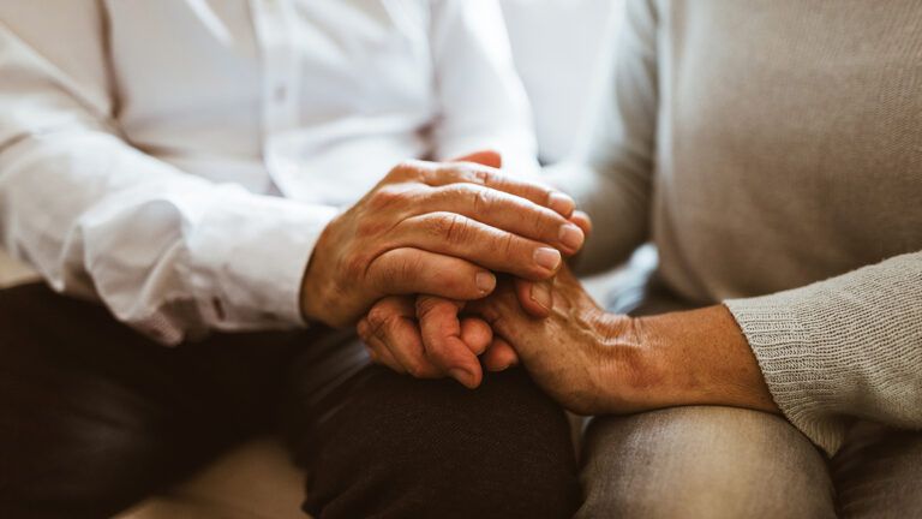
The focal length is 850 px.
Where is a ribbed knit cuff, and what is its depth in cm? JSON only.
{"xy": [794, 365], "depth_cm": 43.8}
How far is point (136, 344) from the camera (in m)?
0.568
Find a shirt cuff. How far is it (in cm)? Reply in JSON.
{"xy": [253, 260], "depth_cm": 52.9}
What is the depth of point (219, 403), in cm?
57.5
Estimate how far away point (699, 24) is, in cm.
58.6
